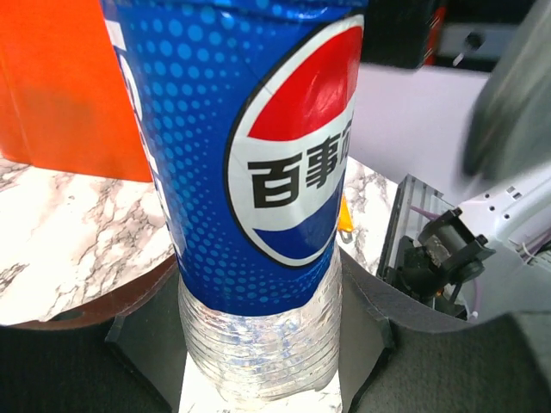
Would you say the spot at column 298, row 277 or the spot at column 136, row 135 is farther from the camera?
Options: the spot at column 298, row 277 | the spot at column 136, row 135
the spot at column 136, row 135
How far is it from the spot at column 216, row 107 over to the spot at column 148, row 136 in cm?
1.9 centimetres
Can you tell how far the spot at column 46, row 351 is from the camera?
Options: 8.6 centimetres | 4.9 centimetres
4.9 centimetres
